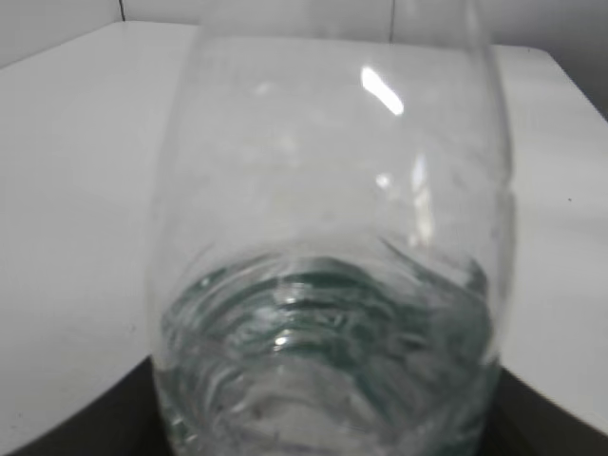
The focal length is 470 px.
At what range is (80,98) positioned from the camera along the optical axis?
44.5 centimetres

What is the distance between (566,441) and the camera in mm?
68

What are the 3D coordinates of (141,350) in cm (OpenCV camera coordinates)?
(-7.1, 6.0, 20.4)

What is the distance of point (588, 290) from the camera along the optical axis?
23.8cm

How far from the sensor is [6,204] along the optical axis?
29.6 cm

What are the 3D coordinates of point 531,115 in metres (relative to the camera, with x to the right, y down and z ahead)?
(0.204, -0.087, 0.423)

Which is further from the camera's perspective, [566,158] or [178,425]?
[566,158]

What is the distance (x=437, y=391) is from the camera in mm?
104

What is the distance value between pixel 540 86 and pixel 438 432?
1.541ft

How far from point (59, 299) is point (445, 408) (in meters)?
0.196

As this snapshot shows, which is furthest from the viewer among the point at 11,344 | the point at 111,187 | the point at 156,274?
the point at 111,187

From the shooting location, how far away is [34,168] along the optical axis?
33.4 cm

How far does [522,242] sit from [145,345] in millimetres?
210

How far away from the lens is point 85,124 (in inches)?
15.58

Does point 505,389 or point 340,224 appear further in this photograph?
point 340,224

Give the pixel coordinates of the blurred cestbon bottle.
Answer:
(333, 266)

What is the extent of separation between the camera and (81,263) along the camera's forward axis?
25.0 centimetres

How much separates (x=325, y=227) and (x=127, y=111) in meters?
0.222
